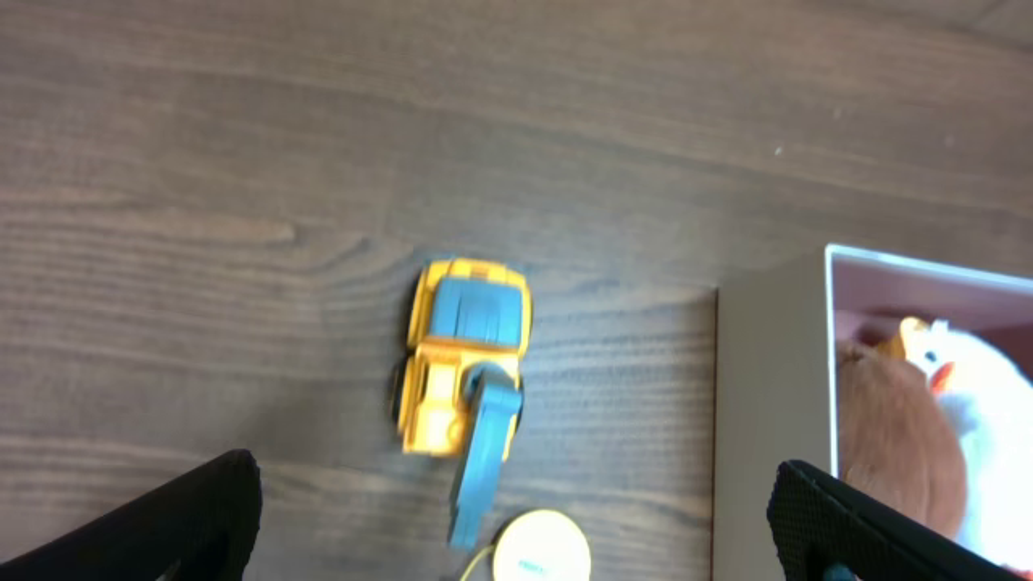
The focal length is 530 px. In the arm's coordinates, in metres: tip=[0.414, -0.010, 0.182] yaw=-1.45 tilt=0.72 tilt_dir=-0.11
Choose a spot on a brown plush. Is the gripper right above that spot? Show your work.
Brown plush: pixel (901, 460)
Going straight down, the gripper lands at: (458, 446)
Offset right in the image: about 0.193 m
Offset up in the image: about -0.007 m
Image right, in the arm's axes = (cos(yaw), sin(yaw)) = (cos(-1.45), sin(-1.45)) = (0.121, -0.993)
Image up, in the arm's axes = (-sin(yaw), cos(yaw)) = (0.993, 0.121)
Move = offset right * image right + offset up * image up = 0.193 * (0.121, -0.993) + (-0.007) * (0.993, 0.121) = (0.016, -0.192) m
New position = tip + move = (0.414, -0.010) + (0.016, -0.192) = (0.430, -0.202) m
Distance to move = sqrt(0.016^2 + (-0.192)^2) = 0.193 m
Lined up (within 0.02 m)? 0.193 >= 0.02, so no
